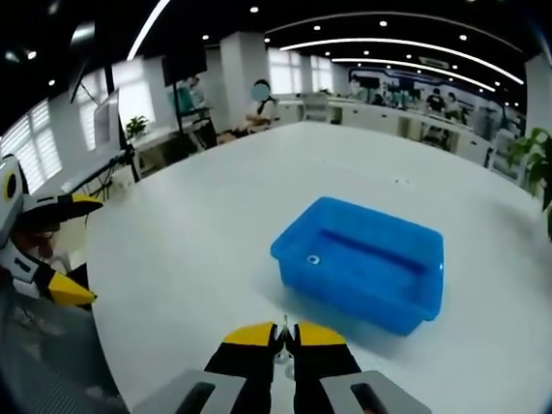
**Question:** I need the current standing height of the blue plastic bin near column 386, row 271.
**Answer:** 51 mm

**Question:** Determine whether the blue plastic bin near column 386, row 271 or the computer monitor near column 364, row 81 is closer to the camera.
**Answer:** The blue plastic bin

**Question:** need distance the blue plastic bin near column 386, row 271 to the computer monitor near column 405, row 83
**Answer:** 5590 mm

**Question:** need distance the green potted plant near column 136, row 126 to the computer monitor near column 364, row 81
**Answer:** 5173 mm

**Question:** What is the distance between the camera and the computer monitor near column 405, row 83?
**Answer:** 3447 mm

